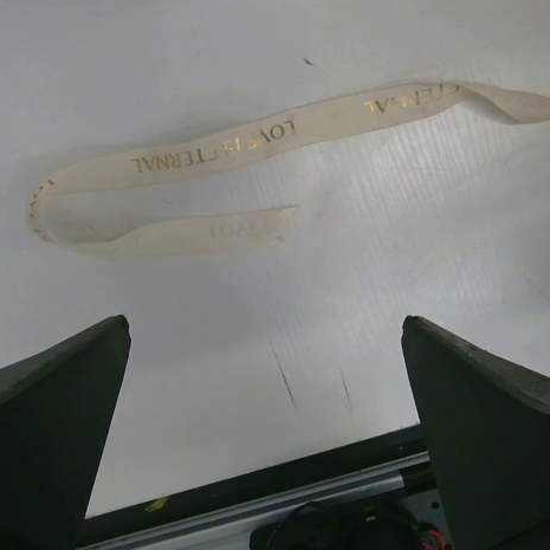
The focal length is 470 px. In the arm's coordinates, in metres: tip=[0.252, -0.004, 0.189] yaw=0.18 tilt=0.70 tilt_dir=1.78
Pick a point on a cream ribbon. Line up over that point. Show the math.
Cream ribbon: pixel (380, 109)
Spot straight below the gripper: (273, 252)
Gap right in the image ≈ 0.069 m
Gap up in the image ≈ 0.092 m
Image right, in the arm's axes = (cos(yaw), sin(yaw)) = (cos(0.18), sin(0.18)) = (0.984, 0.179)
Image up, in the arm's axes = (-sin(yaw), cos(yaw)) = (-0.179, 0.984)
Move = gap right · image right + gap up · image up = 0.069 · (0.984, 0.179) + 0.092 · (-0.179, 0.984) = (0.051, 0.103) m
Target = tip + move = (0.252, -0.004) + (0.051, 0.103) = (0.303, 0.099) m
Distance to move = √(0.051² + 0.103²) = 0.115 m
Lined up to begin with (within 0.02 m)? 0.115 ≥ 0.02, so no
